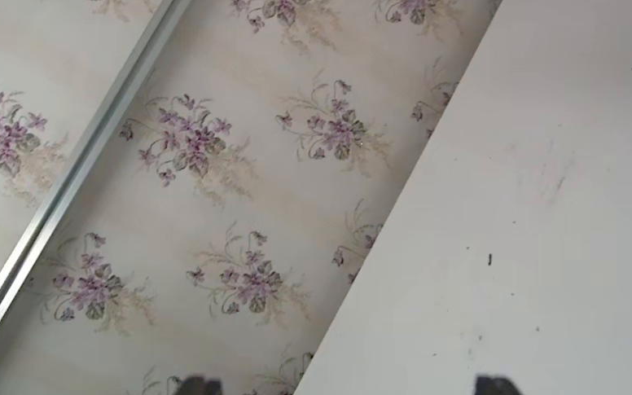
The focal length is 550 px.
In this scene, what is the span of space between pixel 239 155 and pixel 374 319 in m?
0.275

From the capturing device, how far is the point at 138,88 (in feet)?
2.290

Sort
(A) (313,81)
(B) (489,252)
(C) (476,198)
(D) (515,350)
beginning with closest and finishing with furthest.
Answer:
(D) (515,350) → (B) (489,252) → (C) (476,198) → (A) (313,81)

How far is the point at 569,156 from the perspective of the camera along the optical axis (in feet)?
1.589

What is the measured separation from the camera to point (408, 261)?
66.7 centimetres

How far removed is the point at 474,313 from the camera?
516mm

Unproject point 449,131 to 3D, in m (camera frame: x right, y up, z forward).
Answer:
(0.179, 0.086, 0.720)

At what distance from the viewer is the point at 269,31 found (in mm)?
746

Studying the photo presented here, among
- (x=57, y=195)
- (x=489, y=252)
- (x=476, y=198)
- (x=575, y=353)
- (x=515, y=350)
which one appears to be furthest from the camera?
(x=57, y=195)

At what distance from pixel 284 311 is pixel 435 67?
0.400 m

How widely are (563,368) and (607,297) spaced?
0.056m

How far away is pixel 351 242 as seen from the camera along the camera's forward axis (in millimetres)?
830

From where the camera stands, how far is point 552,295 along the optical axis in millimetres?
437

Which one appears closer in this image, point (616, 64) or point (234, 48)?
point (616, 64)

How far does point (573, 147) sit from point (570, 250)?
3.79 inches

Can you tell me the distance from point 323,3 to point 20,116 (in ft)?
1.379

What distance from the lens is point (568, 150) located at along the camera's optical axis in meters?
0.491

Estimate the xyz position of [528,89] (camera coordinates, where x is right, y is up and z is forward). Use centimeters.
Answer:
(23.8, 11.5, 59.2)

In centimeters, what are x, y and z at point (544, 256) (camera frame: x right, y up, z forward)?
(19.1, -4.2, 46.4)

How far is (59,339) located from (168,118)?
30.3cm

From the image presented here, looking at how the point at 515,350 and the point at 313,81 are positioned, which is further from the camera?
the point at 313,81

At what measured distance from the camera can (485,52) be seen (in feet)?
2.380

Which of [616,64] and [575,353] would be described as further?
[616,64]
